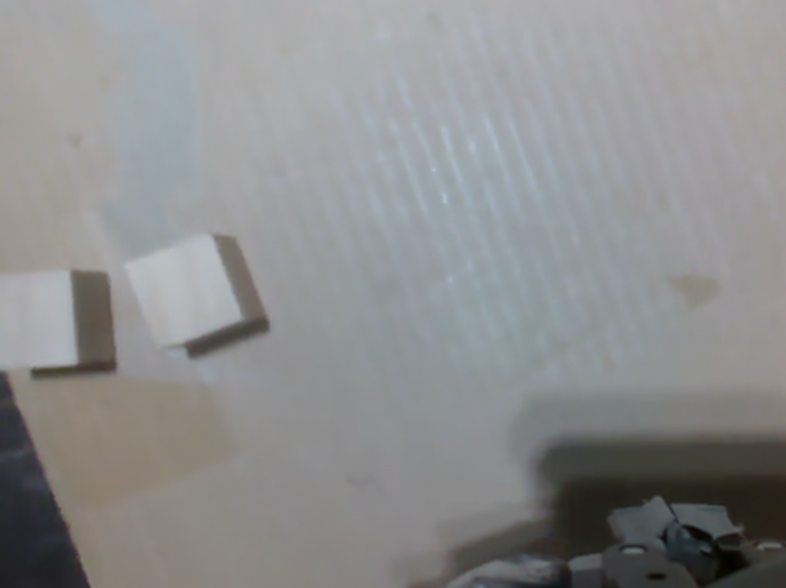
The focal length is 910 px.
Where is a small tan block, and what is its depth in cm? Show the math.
Location: (43, 309)
Edge pixels: (40, 272), (48, 368)
Span in pixels = sqrt((48 - 40)**2 + (368 - 272)**2) = 96 px
Physical span ~ 3.1 cm
Depth = focal length * physical span / span in pixels = 910 * 3.1 / 96 = 29.4 cm
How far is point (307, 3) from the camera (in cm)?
32.4
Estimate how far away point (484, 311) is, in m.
0.328
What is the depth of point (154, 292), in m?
0.292
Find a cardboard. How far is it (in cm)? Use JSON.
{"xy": [670, 250], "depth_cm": 33.0}
